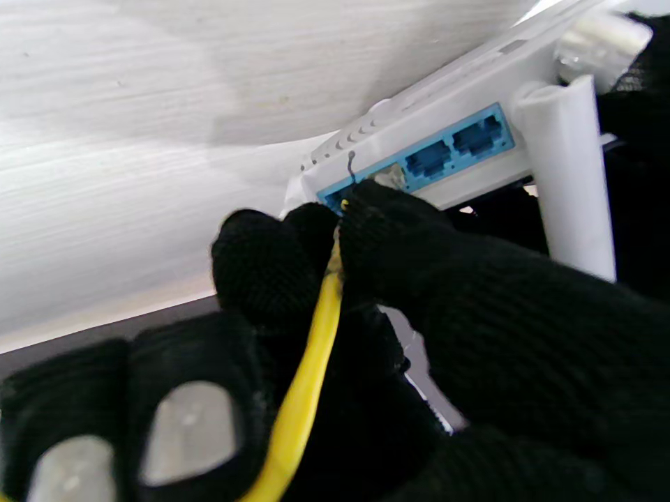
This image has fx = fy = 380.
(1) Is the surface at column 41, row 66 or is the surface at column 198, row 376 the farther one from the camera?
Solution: the surface at column 41, row 66
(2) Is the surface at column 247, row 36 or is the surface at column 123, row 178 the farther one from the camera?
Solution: the surface at column 123, row 178
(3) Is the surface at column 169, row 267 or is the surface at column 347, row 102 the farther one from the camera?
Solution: the surface at column 169, row 267
